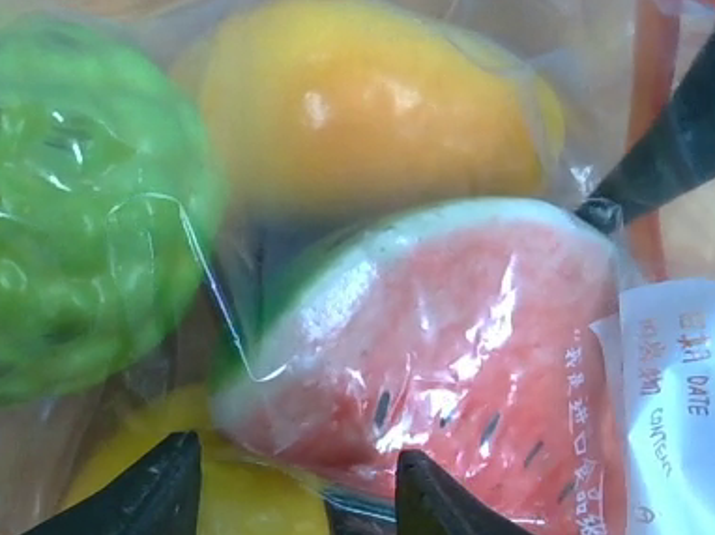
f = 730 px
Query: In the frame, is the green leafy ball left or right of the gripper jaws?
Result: Left
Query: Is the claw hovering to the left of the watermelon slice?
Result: Yes
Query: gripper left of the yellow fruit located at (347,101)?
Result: Yes
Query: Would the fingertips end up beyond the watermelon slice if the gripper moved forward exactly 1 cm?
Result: No
